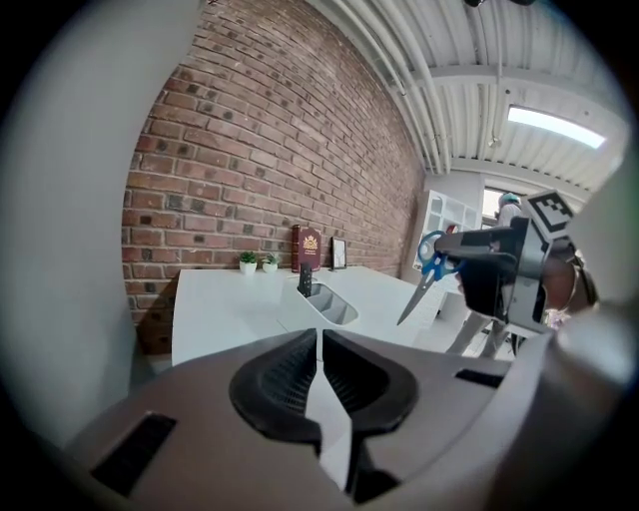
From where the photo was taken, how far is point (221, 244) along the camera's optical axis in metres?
0.519

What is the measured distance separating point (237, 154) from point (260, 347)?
64.3 centimetres

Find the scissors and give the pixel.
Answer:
(429, 270)

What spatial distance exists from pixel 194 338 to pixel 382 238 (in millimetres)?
1660

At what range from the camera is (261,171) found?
54.8cm

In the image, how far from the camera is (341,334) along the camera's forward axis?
9.5cm

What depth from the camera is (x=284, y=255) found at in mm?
739

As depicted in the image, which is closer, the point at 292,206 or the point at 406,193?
the point at 292,206

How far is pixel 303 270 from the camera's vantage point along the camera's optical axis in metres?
0.288

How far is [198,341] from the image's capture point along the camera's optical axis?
0.660 feet

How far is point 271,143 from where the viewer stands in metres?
0.536

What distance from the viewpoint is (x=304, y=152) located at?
0.655 m

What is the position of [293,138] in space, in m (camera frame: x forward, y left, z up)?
(0.593, 0.122, 0.544)

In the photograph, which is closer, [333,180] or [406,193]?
[333,180]

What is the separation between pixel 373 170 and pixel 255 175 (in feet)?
3.274

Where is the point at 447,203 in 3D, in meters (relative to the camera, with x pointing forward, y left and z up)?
(1.905, -2.039, 0.828)

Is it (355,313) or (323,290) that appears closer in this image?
(355,313)

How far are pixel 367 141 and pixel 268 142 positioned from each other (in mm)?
853
